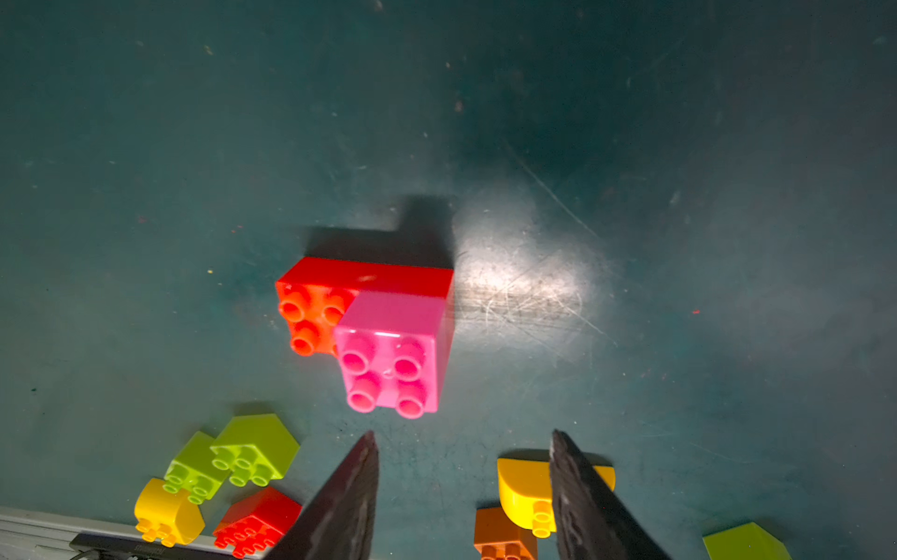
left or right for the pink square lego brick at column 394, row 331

left

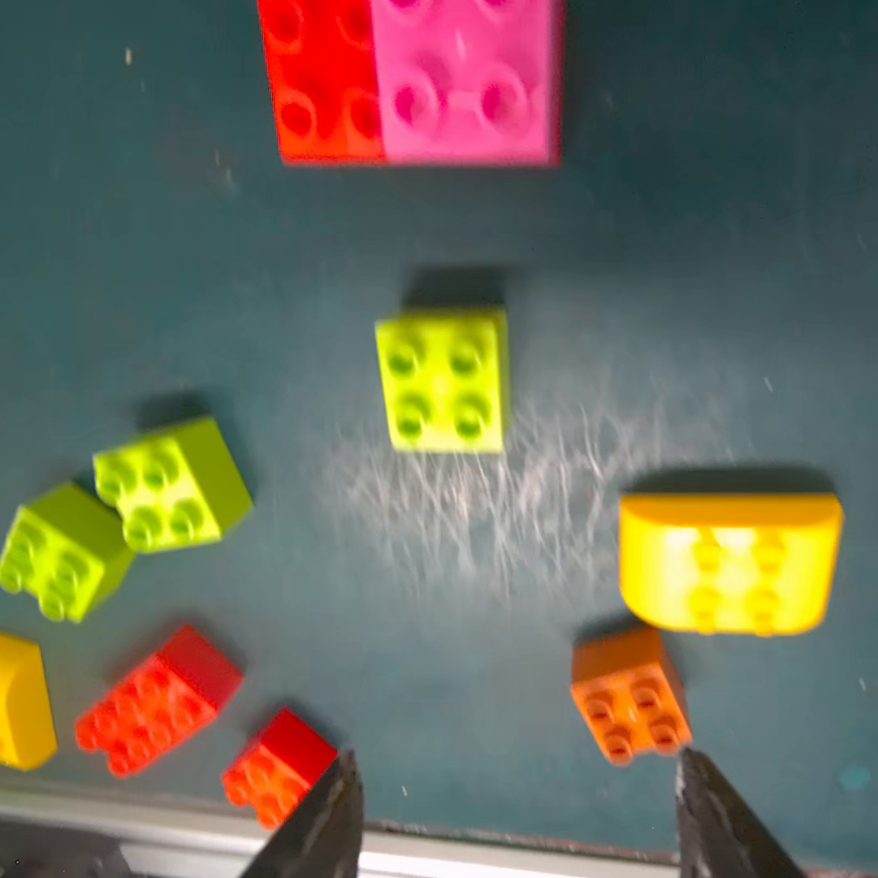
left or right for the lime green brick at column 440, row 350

left

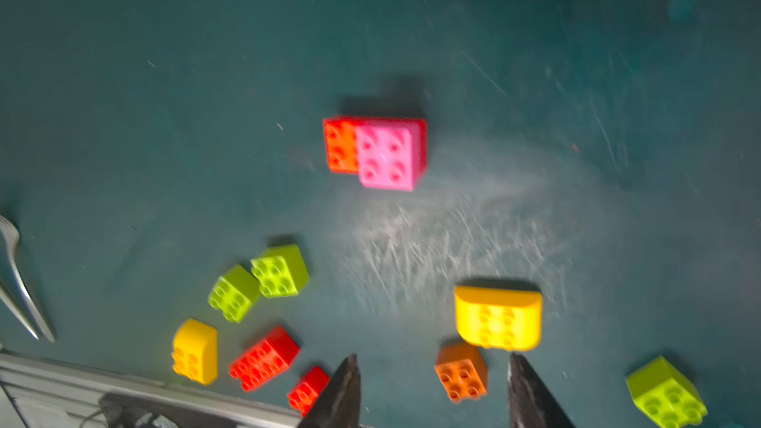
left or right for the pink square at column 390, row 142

left

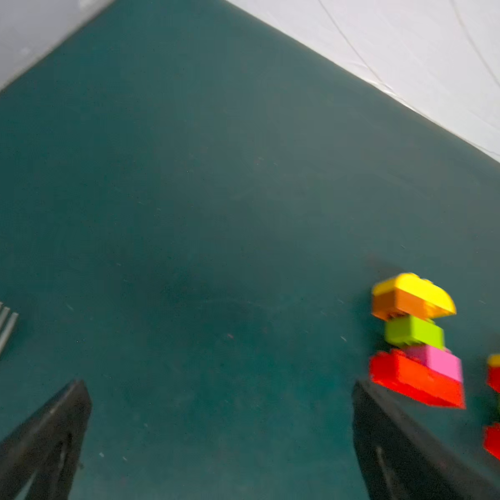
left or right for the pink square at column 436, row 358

right

